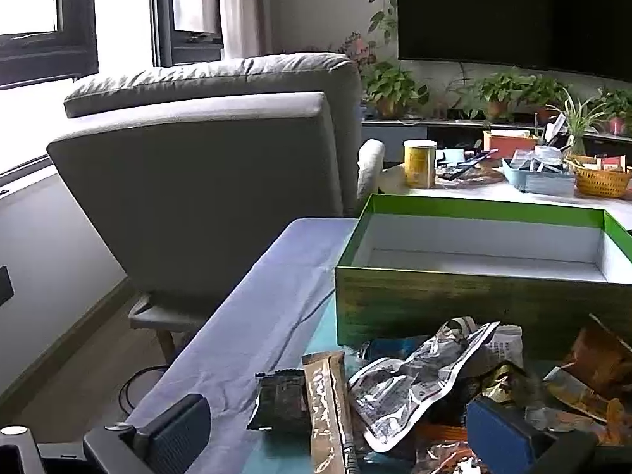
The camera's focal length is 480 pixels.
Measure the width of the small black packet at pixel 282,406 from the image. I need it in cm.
3.5 cm

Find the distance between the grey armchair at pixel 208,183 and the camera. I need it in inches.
32.0 in

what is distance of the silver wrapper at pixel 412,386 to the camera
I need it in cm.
28.1 cm

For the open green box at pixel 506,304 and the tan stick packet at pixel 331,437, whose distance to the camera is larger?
the open green box

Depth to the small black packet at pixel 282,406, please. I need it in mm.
295 mm

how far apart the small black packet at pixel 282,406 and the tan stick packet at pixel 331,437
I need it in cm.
4.3 cm

